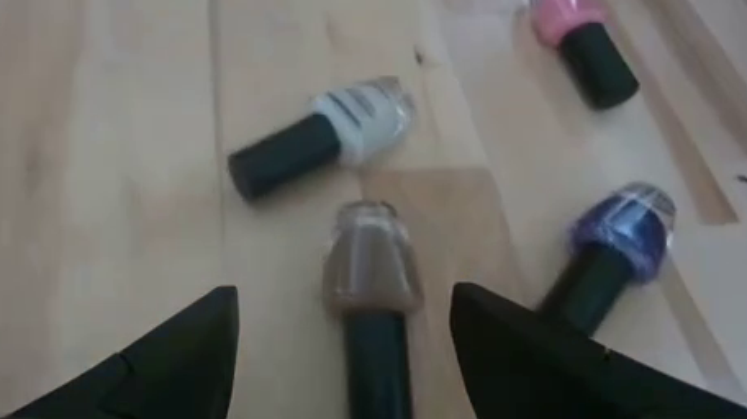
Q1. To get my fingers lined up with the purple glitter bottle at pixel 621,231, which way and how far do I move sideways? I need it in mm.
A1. 86 right

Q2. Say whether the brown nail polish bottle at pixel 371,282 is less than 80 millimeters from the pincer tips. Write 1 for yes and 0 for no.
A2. 1

